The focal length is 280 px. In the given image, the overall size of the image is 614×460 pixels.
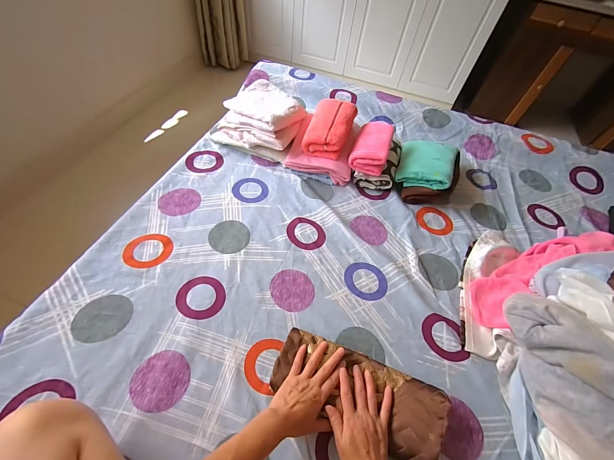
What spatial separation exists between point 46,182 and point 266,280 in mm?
1334

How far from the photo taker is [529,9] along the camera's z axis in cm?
125.4

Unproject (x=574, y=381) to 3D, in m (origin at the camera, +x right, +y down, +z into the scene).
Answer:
(0.397, 0.225, 0.419)

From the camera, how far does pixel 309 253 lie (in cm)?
65.0

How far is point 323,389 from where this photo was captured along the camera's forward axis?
46.3cm

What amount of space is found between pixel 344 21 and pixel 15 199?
5.858 ft

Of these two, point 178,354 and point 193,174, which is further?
point 193,174

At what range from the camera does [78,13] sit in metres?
1.220

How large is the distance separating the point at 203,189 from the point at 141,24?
1.307 metres

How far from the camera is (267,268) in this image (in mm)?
619

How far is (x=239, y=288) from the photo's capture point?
0.584 metres

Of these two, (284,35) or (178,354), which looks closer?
(178,354)

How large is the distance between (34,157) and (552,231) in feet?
6.212

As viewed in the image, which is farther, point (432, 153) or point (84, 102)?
point (84, 102)

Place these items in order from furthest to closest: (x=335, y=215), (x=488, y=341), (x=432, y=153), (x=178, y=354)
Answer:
(x=432, y=153)
(x=335, y=215)
(x=488, y=341)
(x=178, y=354)

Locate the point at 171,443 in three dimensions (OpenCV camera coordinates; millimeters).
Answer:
(-206, 325, 429)

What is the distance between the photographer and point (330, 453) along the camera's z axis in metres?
0.442

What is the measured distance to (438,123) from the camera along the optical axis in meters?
0.928

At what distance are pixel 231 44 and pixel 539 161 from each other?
169.0cm

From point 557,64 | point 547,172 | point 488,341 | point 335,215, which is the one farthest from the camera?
point 557,64

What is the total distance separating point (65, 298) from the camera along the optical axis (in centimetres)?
53.6

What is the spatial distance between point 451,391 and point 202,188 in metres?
0.702

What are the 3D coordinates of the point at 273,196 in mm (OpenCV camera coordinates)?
(-87, -89, 740)
